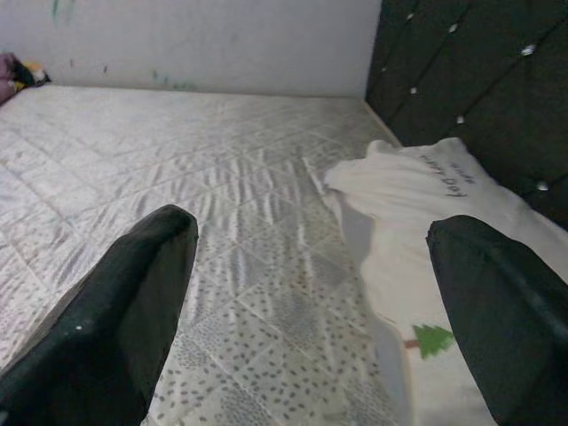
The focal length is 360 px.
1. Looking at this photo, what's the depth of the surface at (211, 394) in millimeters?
452 millimetres
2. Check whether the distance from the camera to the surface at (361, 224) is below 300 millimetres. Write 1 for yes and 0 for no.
0
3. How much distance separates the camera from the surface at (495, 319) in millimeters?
74 millimetres
